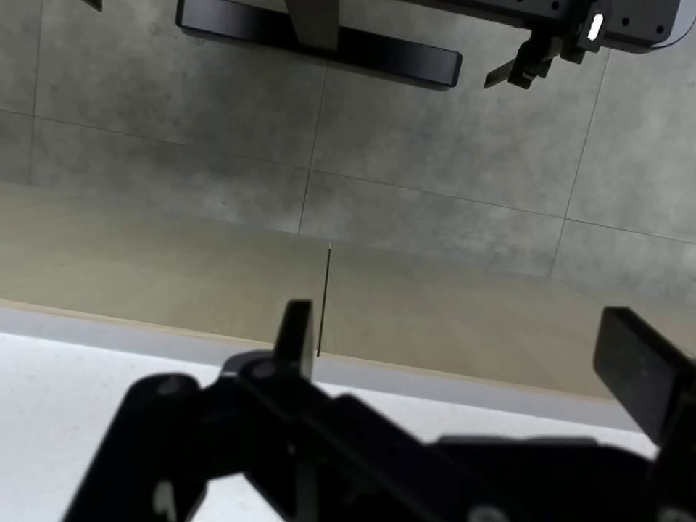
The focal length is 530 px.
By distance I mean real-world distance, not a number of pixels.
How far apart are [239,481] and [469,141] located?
905 millimetres

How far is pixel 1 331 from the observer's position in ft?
1.15

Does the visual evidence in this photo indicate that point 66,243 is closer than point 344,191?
Yes

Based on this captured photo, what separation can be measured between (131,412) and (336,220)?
1040 mm

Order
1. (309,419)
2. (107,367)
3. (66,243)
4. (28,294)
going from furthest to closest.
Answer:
(66,243)
(28,294)
(107,367)
(309,419)

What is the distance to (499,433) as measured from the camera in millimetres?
360

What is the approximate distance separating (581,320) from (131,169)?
2.945ft

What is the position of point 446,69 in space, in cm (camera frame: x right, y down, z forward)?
(12.4, -24.2, 66.9)

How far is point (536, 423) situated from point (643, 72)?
100.8 centimetres

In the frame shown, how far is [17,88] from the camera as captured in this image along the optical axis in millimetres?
1076

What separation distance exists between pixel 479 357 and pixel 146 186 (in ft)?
2.81

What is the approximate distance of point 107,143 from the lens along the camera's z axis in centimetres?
109.7

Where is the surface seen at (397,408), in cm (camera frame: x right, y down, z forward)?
(3.4, 10.0, 35.9)

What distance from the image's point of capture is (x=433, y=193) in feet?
3.70

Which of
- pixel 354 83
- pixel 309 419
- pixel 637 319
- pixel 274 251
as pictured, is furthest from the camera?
pixel 354 83

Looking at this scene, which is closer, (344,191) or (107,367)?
(107,367)

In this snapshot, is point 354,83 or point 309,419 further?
point 354,83

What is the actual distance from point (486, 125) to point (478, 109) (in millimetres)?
38

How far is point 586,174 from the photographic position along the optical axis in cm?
112.9

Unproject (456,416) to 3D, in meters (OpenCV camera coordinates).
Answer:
(0.074, 0.106, 0.360)

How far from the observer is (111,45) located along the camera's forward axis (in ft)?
3.49

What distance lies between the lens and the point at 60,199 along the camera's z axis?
98.0 centimetres

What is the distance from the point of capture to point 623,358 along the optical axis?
0.14 m
